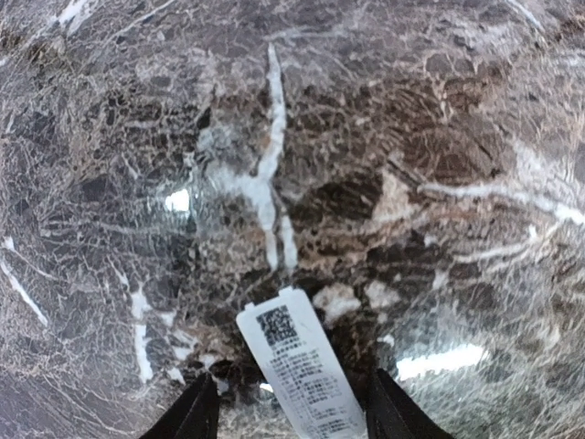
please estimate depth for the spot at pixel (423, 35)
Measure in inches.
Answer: 3.3
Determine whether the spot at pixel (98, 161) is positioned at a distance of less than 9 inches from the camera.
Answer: yes
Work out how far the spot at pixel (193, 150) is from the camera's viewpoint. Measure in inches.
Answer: 3.7
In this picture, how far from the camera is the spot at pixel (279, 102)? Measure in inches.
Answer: 3.6
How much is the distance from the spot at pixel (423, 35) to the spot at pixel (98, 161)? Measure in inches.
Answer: 4.7
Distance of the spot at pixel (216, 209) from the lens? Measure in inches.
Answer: 3.7
